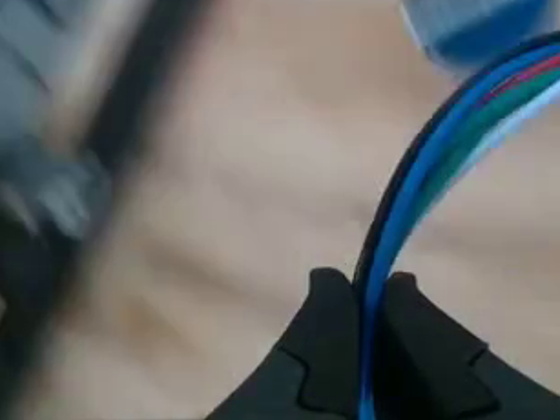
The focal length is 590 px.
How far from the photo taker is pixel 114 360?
40.1 centimetres

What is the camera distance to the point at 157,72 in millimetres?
477

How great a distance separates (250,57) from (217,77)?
3.2cm

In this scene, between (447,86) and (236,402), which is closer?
(236,402)

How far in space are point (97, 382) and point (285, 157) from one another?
7.75 inches

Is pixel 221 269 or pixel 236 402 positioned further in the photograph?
pixel 221 269

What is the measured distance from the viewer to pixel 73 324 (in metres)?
0.443

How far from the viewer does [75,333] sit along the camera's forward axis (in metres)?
0.437

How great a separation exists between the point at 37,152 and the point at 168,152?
0.502ft

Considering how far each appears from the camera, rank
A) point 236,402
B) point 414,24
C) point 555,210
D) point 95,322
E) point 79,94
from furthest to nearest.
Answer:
point 79,94
point 95,322
point 414,24
point 555,210
point 236,402

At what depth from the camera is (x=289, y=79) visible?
39.4cm

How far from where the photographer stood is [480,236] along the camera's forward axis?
270mm

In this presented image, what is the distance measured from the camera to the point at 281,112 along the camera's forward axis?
0.386 meters

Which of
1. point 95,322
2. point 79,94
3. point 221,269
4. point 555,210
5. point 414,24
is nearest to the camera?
point 555,210

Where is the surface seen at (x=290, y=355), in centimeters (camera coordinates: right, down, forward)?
(0.1, 1.8, 7.2)

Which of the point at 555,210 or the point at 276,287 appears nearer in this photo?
the point at 555,210

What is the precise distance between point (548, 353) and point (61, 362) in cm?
33.8

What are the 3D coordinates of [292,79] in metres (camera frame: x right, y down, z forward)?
(0.009, -0.087, 0.391)

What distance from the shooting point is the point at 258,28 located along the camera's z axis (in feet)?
1.431

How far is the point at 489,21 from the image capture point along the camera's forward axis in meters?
0.280

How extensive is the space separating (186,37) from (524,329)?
1.174 feet

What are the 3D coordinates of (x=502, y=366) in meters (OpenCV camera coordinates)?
(0.026, 0.018, 0.068)

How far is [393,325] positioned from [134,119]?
16.59 inches
